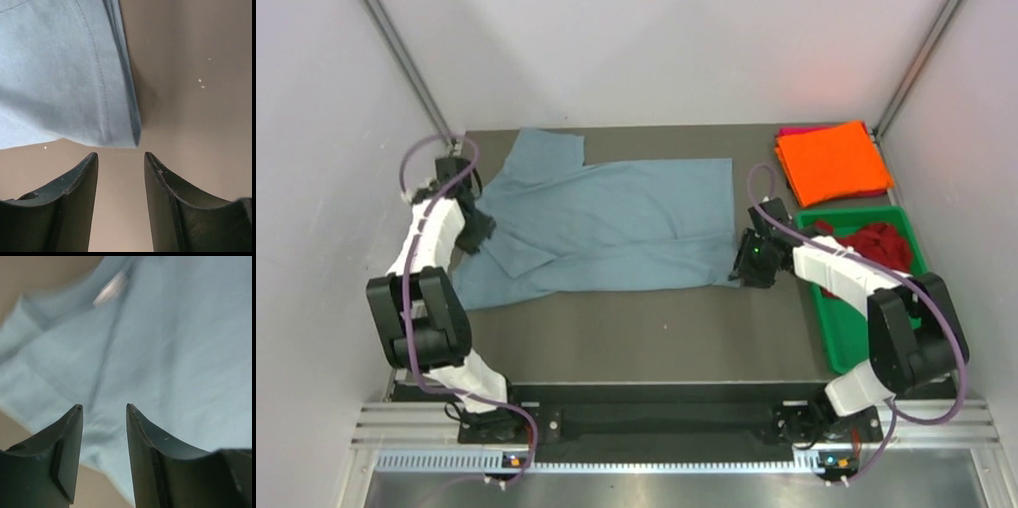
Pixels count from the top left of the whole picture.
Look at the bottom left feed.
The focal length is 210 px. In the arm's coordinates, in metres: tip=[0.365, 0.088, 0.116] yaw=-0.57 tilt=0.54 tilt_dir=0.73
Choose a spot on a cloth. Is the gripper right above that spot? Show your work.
Cloth: pixel (173, 335)
Going straight down, the gripper lands at: (91, 371)
Gap right in the picture ≈ 0.093 m
Gap up in the picture ≈ 0.040 m
Picture right, in the arm's axes = (cos(yaw), sin(yaw)) = (cos(-0.57), sin(-0.57)) = (0.842, -0.540)
Picture up, in the arm's axes = (-sin(yaw), cos(yaw)) = (0.540, 0.842)
Move = gap right × picture right + gap up × picture up = 0.093 × (0.842, -0.540) + 0.040 × (0.540, 0.842) = (0.100, -0.017) m
Goal = tip + move = (0.365, 0.088) + (0.100, -0.017) = (0.465, 0.071) m
Distance to move = √(0.100² + (-0.017)²) = 0.101 m
Lined up (within 0.02 m)? 0.101 ≥ 0.02, so no
